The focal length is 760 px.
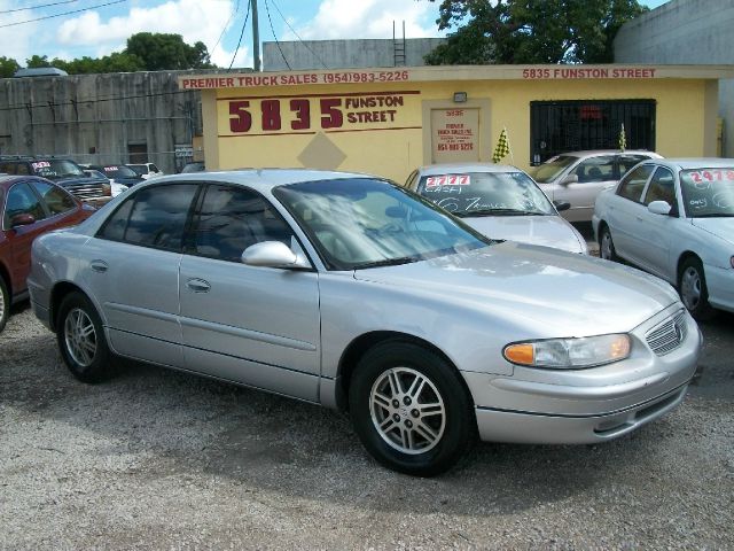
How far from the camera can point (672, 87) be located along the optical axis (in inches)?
635

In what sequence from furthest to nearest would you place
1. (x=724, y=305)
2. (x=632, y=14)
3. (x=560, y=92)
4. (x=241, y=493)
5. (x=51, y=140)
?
(x=51, y=140) > (x=632, y=14) > (x=560, y=92) > (x=724, y=305) > (x=241, y=493)

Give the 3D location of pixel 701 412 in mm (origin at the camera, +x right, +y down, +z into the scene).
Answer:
(2000, 820, 4562)

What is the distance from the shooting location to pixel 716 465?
12.6ft

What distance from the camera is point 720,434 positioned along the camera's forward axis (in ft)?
13.9

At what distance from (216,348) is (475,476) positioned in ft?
5.51

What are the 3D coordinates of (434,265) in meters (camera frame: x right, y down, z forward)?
(0.36, -0.05, 4.13)

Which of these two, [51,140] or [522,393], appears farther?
[51,140]

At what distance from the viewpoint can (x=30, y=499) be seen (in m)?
3.71

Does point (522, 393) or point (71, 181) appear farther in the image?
point (71, 181)

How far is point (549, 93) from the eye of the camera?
51.9 ft

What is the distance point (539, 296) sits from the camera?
370 cm

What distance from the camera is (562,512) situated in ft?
11.2

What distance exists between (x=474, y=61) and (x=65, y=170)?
14.9 meters

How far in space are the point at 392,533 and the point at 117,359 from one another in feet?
9.89

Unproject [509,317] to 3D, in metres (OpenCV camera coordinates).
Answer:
(0.65, 0.19, 3.50)

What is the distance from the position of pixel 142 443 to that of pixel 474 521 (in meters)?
2.04

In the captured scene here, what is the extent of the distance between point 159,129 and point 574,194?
32.9 m

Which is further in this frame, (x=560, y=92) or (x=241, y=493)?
(x=560, y=92)

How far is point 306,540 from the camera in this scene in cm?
326

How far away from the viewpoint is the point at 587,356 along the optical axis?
3.41 metres

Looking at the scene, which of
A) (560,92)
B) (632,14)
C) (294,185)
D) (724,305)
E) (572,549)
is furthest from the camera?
(632,14)

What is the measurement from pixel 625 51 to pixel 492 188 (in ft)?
75.2
